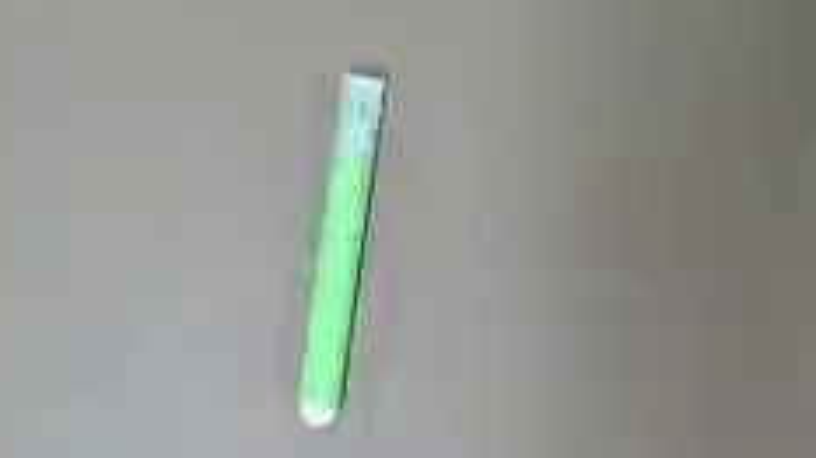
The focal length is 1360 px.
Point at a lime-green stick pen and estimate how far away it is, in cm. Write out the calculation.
Position in the image: (334, 302)
Edge pixels: (316, 425), (366, 72)
Size in the image = √((366 − 316)² + (425 − 72)²) = 357 px
Real size ≈ 13.6 cm
Depth = focal length × real size ÷ size in the image = 1360 × 13.6 ÷ 357 = 51.8 cm
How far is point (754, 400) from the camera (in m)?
0.532
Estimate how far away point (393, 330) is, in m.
0.529
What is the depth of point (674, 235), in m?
0.521
